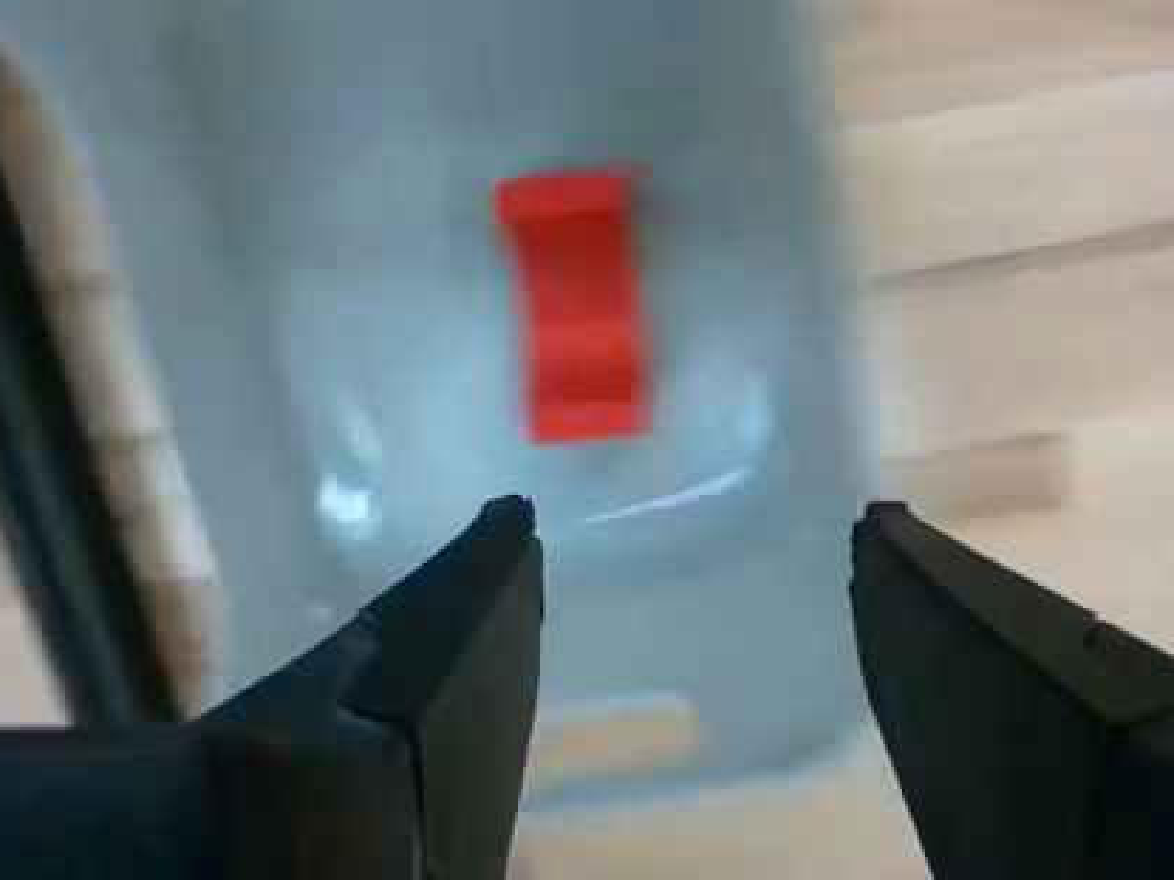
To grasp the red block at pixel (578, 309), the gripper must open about 0.029m.
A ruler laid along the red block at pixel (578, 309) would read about 0.063m.
